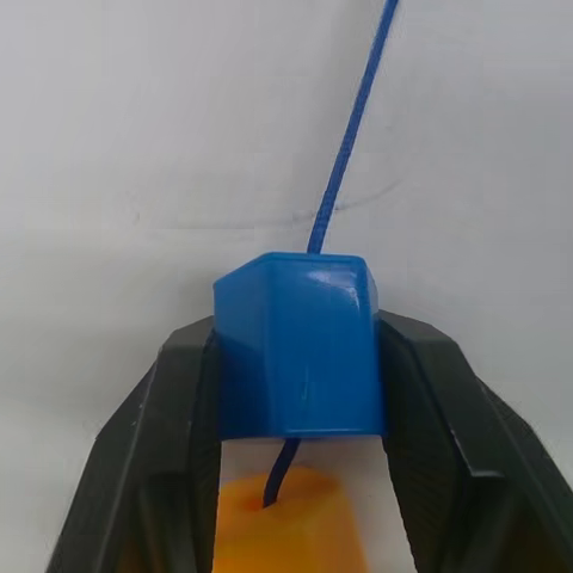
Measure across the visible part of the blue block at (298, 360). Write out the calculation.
True span ≈ 3.1 cm
Edge pixels: (293, 253), (302, 436)
Apparent span = sqrt((302 - 293)^2 + (436 - 253)^2) = 183 px
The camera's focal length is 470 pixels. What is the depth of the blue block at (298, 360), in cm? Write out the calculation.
Distance = focal length * true span / apparent span = 470 * 3.1 / 183 = 8.0 cm
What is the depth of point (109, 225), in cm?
12.2
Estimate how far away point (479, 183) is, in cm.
11.2
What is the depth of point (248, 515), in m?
0.089
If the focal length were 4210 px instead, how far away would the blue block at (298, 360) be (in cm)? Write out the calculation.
Distance = focal length * true span / apparent span = 4210 * 3.1 / 183 = 71.3 cm
